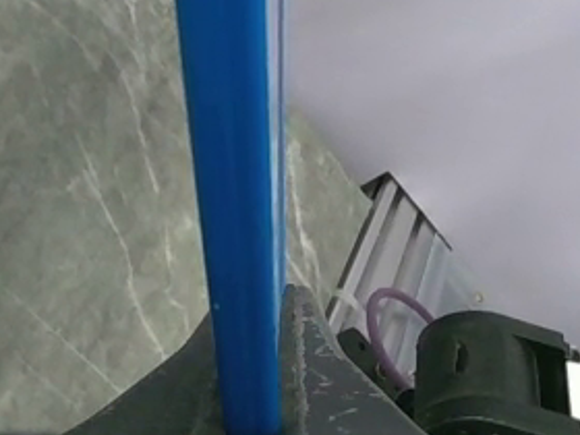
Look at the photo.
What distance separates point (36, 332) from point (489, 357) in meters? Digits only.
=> 0.214
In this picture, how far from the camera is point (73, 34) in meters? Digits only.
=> 0.482
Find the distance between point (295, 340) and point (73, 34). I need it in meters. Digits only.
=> 0.411
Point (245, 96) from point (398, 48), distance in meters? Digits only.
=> 0.590
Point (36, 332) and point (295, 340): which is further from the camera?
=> point (36, 332)
